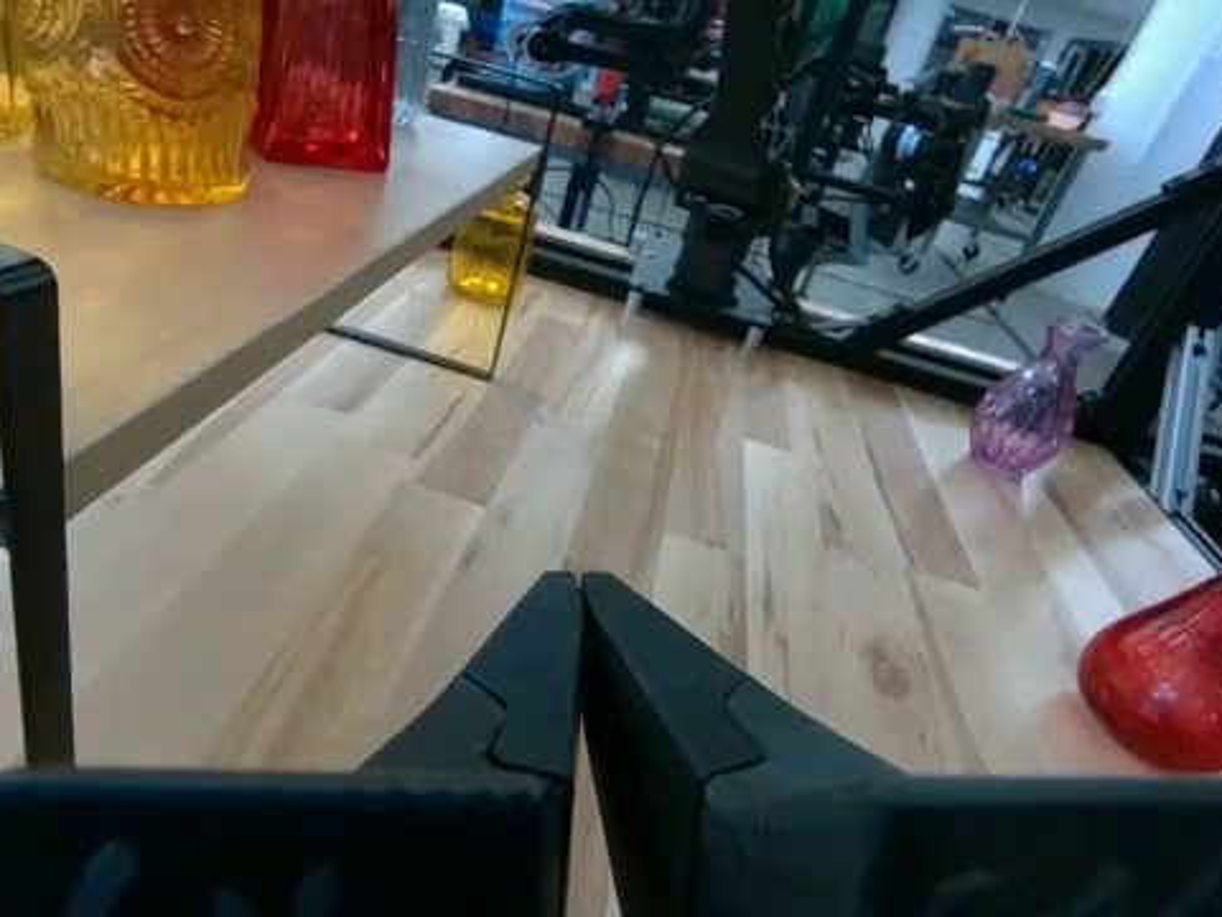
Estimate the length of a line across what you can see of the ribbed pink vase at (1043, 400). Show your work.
True size ≈ 5.4 cm
Endpoints: (1013, 373), (1074, 427)
Size in the image = sqrt((1074 - 1013)^2 + (427 - 373)^2) = 81 px
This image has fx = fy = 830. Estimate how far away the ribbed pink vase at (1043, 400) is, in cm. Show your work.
Distance = focal length * true size / size in the image = 830 * 5.4 / 81 = 55.3 cm
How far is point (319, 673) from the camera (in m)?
0.294
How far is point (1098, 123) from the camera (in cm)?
418.4
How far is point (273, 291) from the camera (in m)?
0.206
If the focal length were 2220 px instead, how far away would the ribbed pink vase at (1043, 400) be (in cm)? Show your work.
Distance = focal length * true size / size in the image = 2220 * 5.4 / 81 = 148.0 cm
